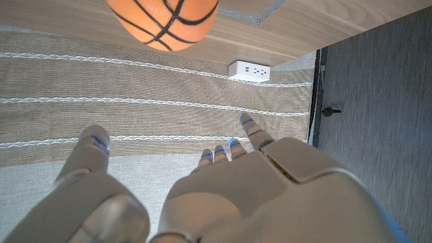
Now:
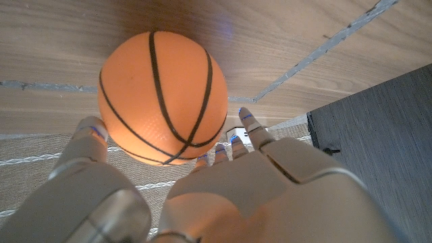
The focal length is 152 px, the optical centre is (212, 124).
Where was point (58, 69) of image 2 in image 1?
out of view
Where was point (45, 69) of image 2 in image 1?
out of view
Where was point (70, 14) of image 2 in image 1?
out of view
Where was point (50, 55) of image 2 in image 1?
out of view
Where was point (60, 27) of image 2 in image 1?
out of view
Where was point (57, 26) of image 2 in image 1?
out of view
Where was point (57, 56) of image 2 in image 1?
out of view
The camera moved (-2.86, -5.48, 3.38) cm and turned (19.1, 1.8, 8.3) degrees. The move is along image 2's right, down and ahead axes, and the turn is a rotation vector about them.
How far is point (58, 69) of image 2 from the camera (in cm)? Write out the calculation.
Match in image 1: out of view, so can't triangulate
Estimated depth ≈ 17.1 cm
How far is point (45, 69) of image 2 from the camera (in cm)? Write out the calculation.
Match in image 1: out of view, so can't triangulate
Estimated depth ≈ 16.9 cm
